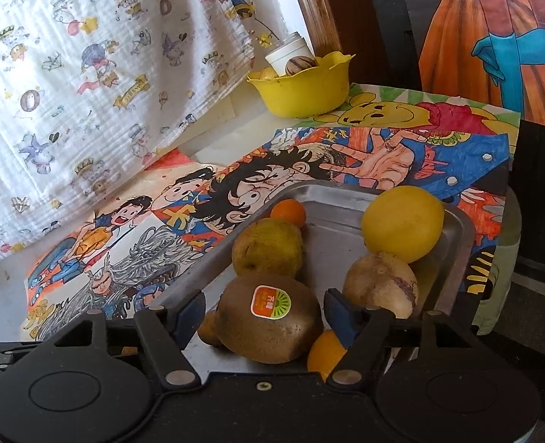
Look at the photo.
Q1. Tell me the distance from the camera to the spot at (465, 302). (Unit: centimetres)
A1. approx. 15.1 centimetres

Q2. Depth check: which is nearer the camera, the spot at (152, 102) or the spot at (476, 286)?
A2. the spot at (476, 286)

Q3. Is there a metal tray in this image?
A3. yes

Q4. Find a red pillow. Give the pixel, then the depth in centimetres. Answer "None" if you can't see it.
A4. None

